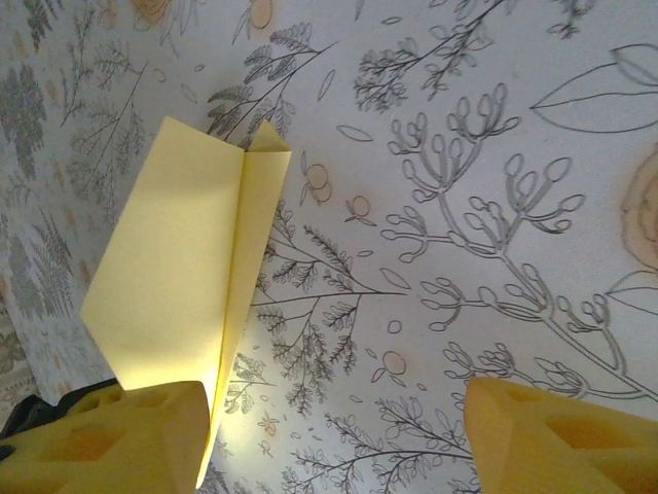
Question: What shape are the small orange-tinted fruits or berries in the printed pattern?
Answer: Roughly round

Question: what depth is the point at [176, 279] at
Report lengths in centimetres.
Answer: Approx. 16.2 cm.

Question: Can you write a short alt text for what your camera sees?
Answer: A folded yellow paper lies on botanical-print fabric, with yellow gripper fingers at the bottom of the view.

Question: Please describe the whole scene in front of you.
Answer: I'm looking at a pale surface, apparently fabric, printed with dark line drawings of branches, leaves and berries, with some orange-tinted accents. A folded piece of yellow paper lies on the left side. My two yellow gripper fingers show at the bottom, with the left one near the paper's lower end.

Question: Work out how far pixel [238, 107] is from the camera's viewpoint. Report lengths in centimetres.
Answer: Approx. 15.7 cm.

